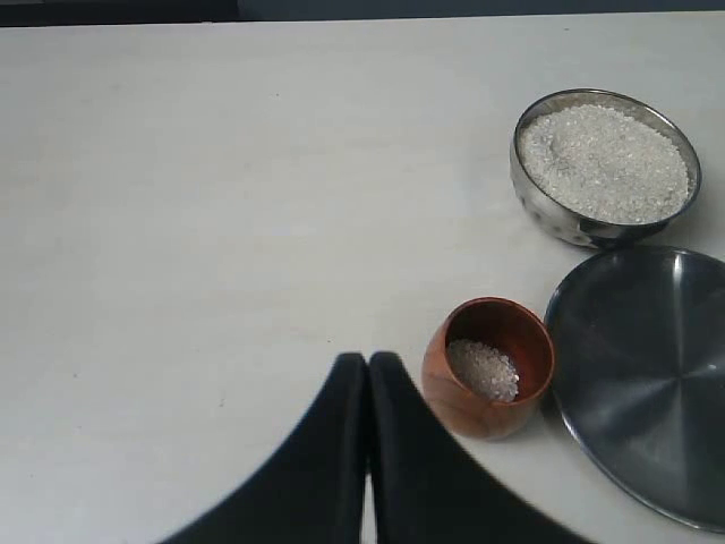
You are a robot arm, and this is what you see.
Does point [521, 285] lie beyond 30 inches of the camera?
No

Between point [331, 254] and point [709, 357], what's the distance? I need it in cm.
~29 centimeters

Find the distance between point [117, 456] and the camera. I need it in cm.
~35 centimeters

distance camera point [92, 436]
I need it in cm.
~36 centimeters

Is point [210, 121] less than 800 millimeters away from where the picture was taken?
Yes

